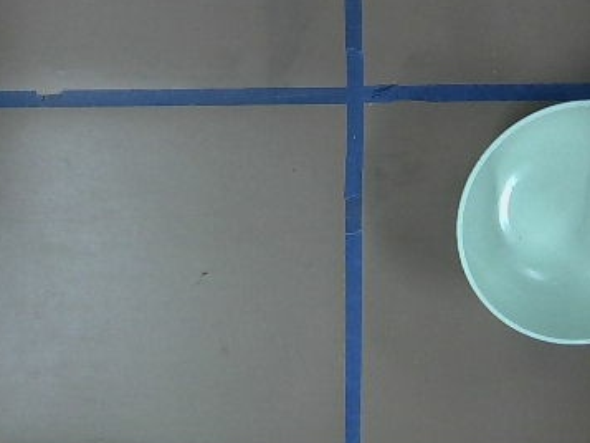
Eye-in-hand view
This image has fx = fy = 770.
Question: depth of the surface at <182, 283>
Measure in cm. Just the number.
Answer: 48.0

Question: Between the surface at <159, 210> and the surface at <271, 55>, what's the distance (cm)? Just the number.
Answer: 11.6

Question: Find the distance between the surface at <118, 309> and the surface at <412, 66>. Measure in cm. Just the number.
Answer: 23.4

